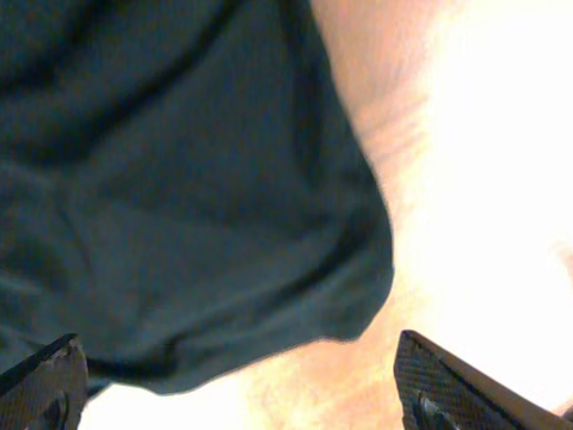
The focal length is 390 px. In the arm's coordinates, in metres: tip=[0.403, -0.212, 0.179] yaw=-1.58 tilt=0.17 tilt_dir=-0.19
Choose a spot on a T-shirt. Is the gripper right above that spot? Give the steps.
T-shirt: pixel (121, 195)
Where the gripper would land: (234, 187)
Error right in the image ≈ -0.079 m
Error up in the image ≈ -0.006 m
Image right, in the arm's axes = (cos(yaw), sin(yaw)) = (cos(-1.58), sin(-1.58)) = (-0.009, -1.000)
Image up, in the arm's axes = (-sin(yaw), cos(yaw)) = (1.000, -0.009)
Move = error right * image right + error up * image up = -0.079 * (-0.009, -1.000) + (-0.006) * (1.000, -0.009) = (-0.005, 0.079) m
Target = tip + move = (0.403, -0.212) + (-0.005, 0.079) = (0.398, -0.133) m
Length of the move = sqrt((-0.005)^2 + 0.079^2) = 0.079 m
Lined up (within 0.02 m)? 0.079 >= 0.02, so no
